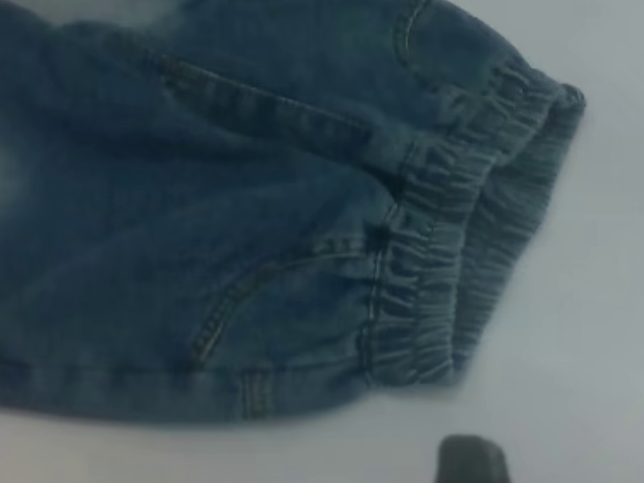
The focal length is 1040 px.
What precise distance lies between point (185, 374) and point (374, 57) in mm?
247

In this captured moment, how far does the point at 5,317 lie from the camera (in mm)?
501

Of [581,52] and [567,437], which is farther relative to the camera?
[581,52]

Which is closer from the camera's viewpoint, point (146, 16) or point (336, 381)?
point (336, 381)

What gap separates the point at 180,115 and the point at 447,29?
0.609 feet

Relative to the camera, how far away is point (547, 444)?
1.550 feet

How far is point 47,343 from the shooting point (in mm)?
493

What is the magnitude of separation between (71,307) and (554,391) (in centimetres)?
23.2

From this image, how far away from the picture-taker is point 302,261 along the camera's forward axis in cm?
51.7

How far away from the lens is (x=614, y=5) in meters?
0.68

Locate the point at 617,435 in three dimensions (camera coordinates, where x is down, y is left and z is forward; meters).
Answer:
(0.090, -0.136, 0.475)

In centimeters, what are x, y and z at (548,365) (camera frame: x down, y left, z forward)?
(6.0, -11.0, 49.9)

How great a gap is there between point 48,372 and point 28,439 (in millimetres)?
31

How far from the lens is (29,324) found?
499 mm

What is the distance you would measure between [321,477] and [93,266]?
0.15 meters

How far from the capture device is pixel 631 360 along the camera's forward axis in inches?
19.73

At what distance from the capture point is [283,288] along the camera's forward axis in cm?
51.0

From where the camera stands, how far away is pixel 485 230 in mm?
540

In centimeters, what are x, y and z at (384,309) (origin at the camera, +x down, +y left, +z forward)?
(3.3, -3.0, 49.9)

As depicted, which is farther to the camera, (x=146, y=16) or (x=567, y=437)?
(x=146, y=16)

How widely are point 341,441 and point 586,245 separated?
0.18m
